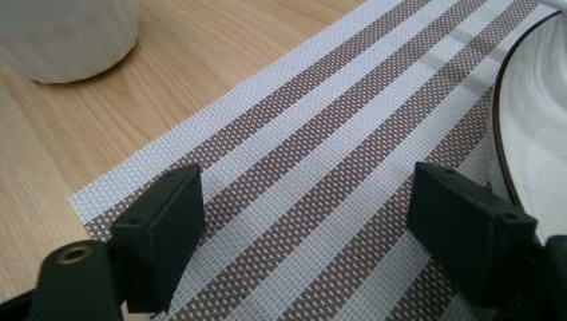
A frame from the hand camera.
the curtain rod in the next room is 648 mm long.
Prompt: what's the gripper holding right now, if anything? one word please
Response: nothing

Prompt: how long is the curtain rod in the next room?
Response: the curtain rod is 648 mm long.

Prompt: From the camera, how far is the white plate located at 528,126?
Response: 0.111 m

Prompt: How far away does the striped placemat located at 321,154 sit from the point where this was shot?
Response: 0.117 m

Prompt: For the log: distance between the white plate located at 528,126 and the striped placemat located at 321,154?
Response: 0.080 m

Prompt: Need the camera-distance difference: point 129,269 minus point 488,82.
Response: -0.076 m

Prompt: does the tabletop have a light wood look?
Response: yes, it does

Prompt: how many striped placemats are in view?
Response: just one

